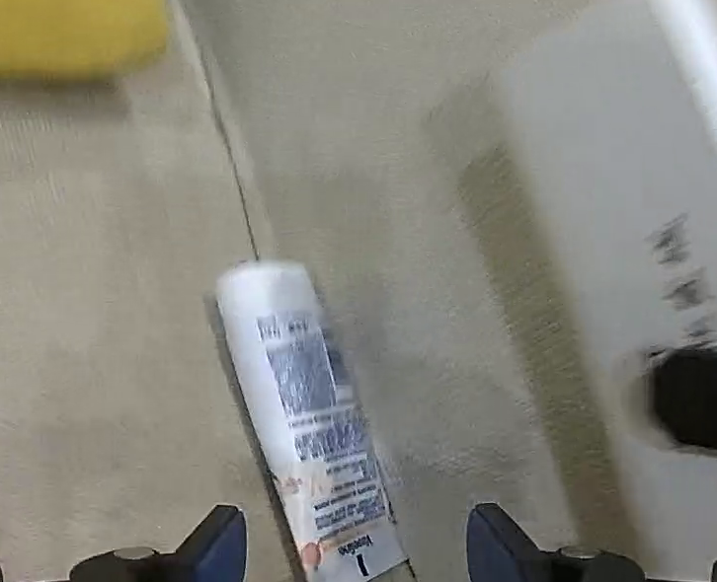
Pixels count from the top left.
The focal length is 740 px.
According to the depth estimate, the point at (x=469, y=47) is 207 millimetres from the camera.
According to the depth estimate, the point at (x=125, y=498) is 195 millimetres from the camera.
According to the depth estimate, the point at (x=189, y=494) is 204 millimetres from the camera.
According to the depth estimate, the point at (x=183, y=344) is 223 millimetres from the camera.
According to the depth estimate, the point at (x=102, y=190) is 233 millimetres from the camera.
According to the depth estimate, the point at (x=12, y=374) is 195 millimetres from the camera.
